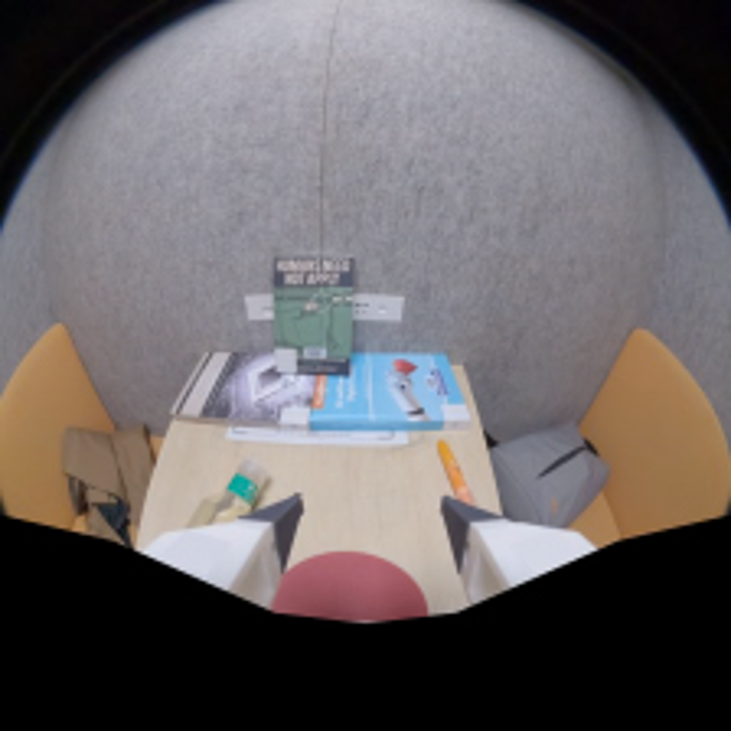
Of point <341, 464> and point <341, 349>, point <341, 464> is lower.
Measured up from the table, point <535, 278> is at 0.217 meters.
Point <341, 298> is 0.159 meters above the table.
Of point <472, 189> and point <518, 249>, point <518, 249> is lower.
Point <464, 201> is 0.338 meters above the table.
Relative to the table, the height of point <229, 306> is 0.129 meters.
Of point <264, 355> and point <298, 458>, point <264, 355> is higher.
